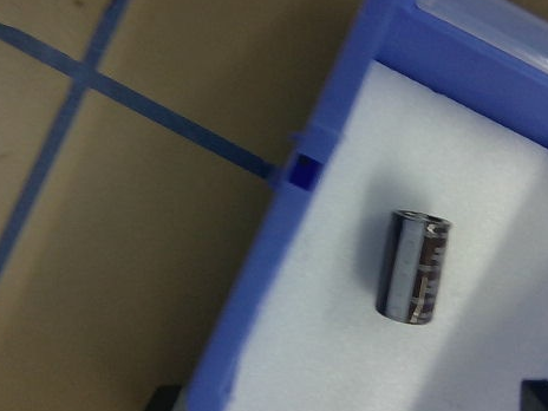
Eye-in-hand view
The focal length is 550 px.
<question>Which lies at the greater depth: pixel (113,341) or the capacitor located at (413,268)?</question>
<answer>pixel (113,341)</answer>
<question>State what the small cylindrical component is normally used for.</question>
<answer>Storing electrical charge in circuits</answer>
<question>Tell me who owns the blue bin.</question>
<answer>The photo can't show who owns the blue bin.</answer>
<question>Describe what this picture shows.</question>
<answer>A small dark cylindrical capacitor with a lighter stripe sits on the white lining of a blue bin, beside a brown surface marked with crossing blue lines.</answer>
<question>What is the direct line distance between pixel (220,12) and the capacitor located at (413,268), in inches?</question>
<answer>7 in</answer>
